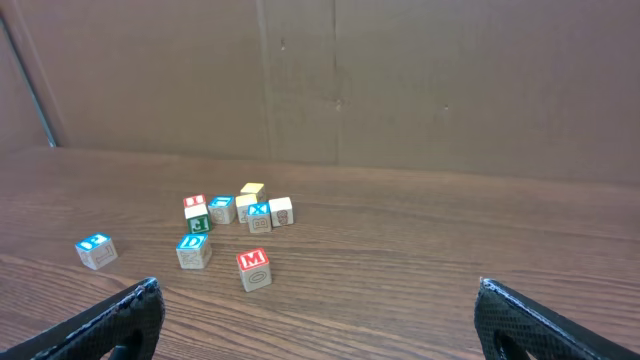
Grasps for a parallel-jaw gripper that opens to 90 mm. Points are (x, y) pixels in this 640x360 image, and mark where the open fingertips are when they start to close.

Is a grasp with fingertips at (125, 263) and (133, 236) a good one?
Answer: No

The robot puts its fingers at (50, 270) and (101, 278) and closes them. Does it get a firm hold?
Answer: No

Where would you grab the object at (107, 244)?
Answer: [[81, 268], [118, 246]]

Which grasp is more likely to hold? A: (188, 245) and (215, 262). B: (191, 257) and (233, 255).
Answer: A

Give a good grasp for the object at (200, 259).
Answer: [[175, 257], [217, 256]]

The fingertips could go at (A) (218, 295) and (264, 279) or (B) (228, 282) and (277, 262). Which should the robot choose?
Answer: B

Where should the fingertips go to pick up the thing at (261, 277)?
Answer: [[232, 282], [277, 267]]

